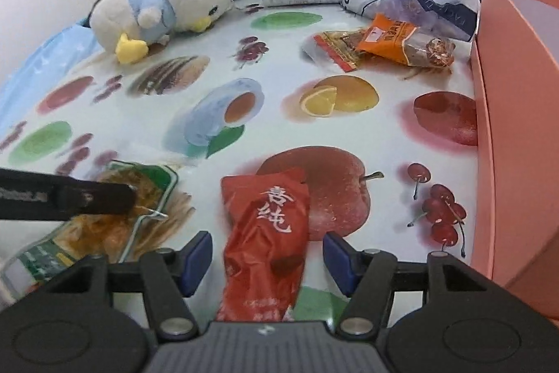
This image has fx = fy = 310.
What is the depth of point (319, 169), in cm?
21.6
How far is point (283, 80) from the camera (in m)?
0.31
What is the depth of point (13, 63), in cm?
88.3
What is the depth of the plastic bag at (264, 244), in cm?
15.1
